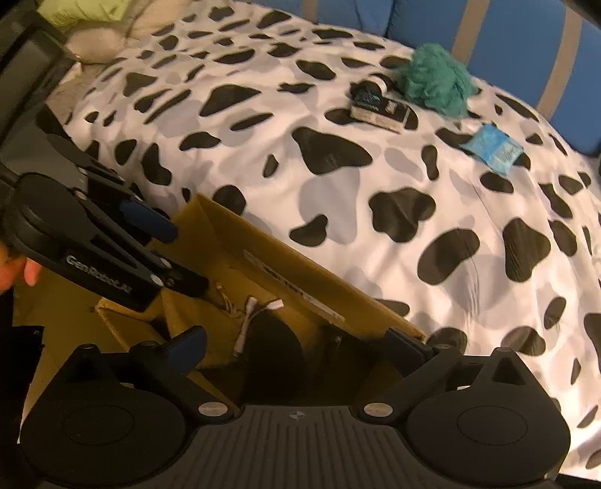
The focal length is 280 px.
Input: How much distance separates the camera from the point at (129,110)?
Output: about 39.5 cm
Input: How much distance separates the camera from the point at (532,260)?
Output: about 23.5 cm
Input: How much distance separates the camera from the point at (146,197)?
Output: about 40.7 cm
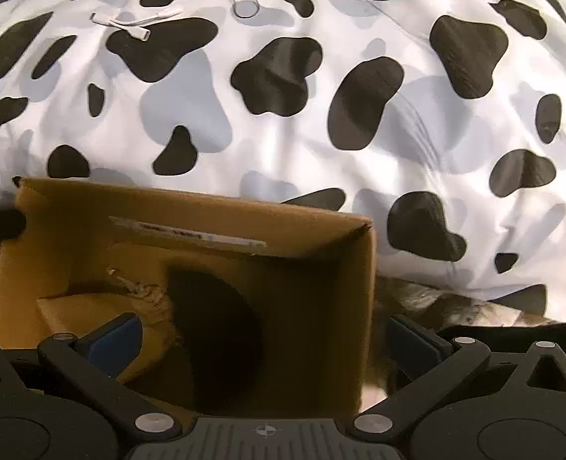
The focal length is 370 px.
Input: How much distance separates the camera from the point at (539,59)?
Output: about 25.0 cm
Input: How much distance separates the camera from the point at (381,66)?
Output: about 25.7 cm
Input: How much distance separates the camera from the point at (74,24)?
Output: about 29.2 cm
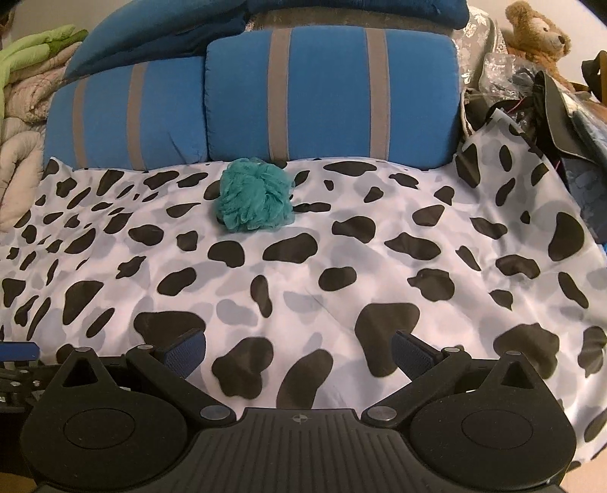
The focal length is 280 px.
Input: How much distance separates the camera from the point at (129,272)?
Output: about 39.1 cm
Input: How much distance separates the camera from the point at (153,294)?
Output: about 36.7 cm
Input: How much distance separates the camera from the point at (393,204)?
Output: about 45.4 cm
